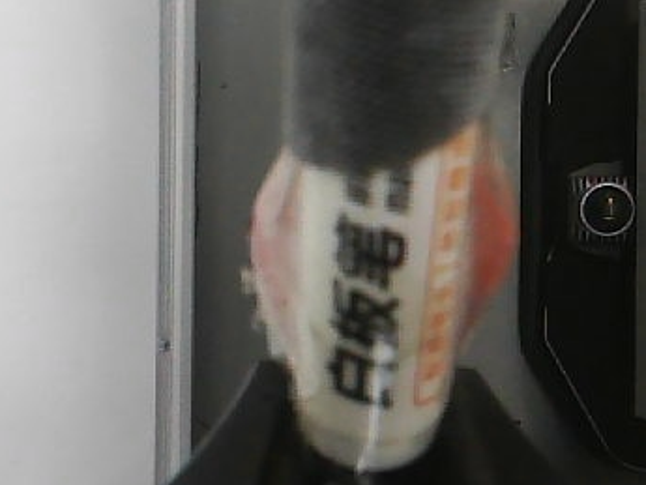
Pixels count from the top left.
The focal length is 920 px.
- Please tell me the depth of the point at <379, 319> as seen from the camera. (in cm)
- I'd estimate 8.9 cm.
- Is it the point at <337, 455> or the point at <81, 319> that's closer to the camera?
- The point at <337, 455> is in front.
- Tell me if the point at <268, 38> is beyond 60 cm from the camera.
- yes
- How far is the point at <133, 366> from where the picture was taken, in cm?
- It's roughly 37.3 cm from the lens.
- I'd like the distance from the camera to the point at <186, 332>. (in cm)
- Roughly 39.3 cm.
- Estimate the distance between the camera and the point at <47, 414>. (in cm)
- 34.3 cm.
